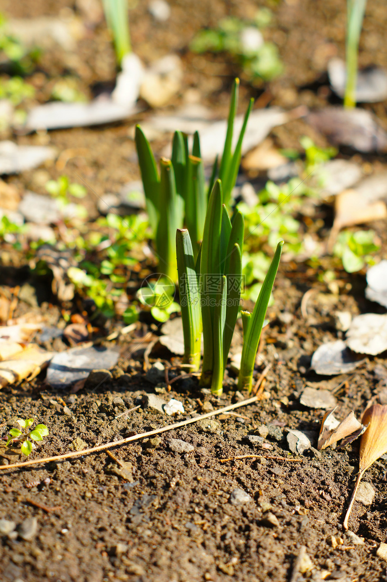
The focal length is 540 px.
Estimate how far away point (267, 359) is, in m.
0.346
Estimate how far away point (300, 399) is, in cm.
31.8
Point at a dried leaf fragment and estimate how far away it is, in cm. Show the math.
Location: (343, 430)
Endpoints: (321, 448), (357, 419)
Size in pixels = √((357 - 321)² + (448 - 419)²) = 46 px
True size ≈ 2.5 cm
Distance = focal length · true size / size in pixels = 540 · 2.5 / 46 = 29.3 cm
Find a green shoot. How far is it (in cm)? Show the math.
Location: (218, 286)
Endpoints: (215, 393), (220, 181)
Size in pixels = √((220 - 215)² + (393 - 181)²) = 212 px
True size ≈ 10.8 cm
Distance = focal length · true size / size in pixels = 540 · 10.8 / 212 = 27.5 cm
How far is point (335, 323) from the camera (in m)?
0.370
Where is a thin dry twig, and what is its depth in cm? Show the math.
Location: (261, 457)
Endpoints: (219, 458), (303, 459)
Size in pixels = √((303 - 219)² + (459 - 458)²) = 84 px
True size ≈ 4.4 cm
Distance = focal length · true size / size in pixels = 540 · 4.4 / 84 = 28.3 cm
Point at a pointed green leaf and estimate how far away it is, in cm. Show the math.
Location: (210, 276)
Endpoints: (205, 384), (218, 180)
Size in pixels = √((218 - 205)² + (384 - 180)²) = 204 px
True size ≈ 10.5 cm
Distance = focal length · true size / size in pixels = 540 · 10.5 / 204 = 27.8 cm
